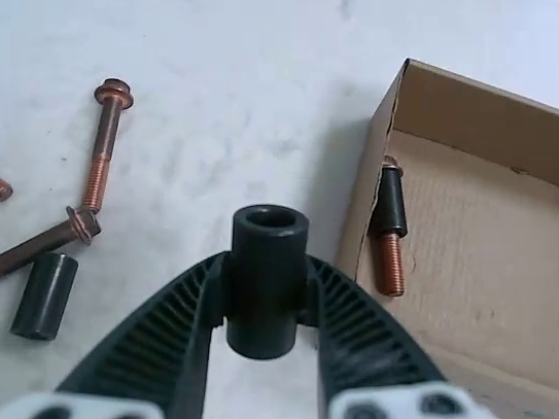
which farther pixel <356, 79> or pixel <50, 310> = pixel <356, 79>
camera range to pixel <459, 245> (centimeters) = 25.4
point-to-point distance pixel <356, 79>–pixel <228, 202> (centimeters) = 12.6
